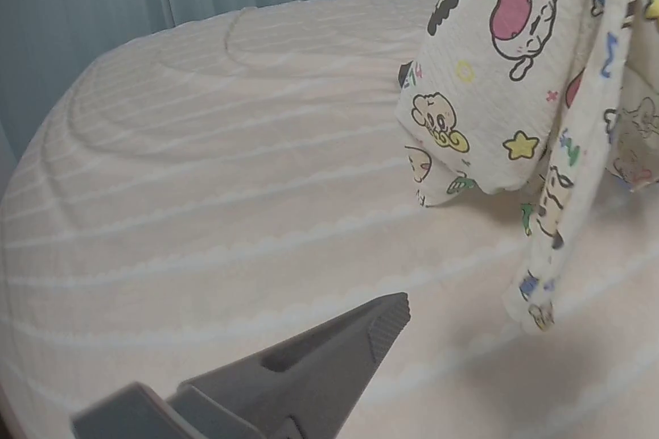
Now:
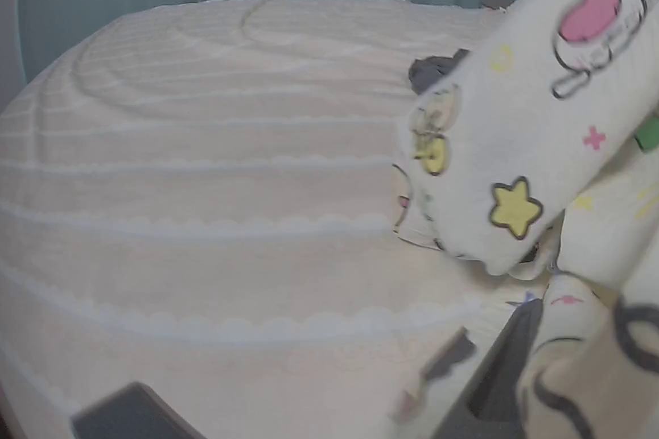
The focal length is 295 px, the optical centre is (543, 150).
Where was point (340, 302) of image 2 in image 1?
[397, 268]
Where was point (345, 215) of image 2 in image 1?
[383, 209]
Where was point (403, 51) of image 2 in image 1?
[387, 55]
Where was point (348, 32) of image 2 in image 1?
[331, 41]
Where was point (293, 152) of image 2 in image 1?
[326, 167]
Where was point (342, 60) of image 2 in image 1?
[336, 74]
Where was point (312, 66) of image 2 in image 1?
[311, 85]
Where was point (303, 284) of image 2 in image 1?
[368, 262]
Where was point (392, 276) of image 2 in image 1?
[427, 244]
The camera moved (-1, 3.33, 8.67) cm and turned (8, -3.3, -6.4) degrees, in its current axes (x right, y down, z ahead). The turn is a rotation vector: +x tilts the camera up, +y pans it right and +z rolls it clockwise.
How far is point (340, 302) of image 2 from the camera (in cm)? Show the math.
In image 1: (397, 268)
Lens distortion: too large to triangulate
Depth ≈ 13.9 cm
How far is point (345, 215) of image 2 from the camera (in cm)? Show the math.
In image 1: (383, 209)
Lens distortion: too large to triangulate
Depth ≈ 18.8 cm
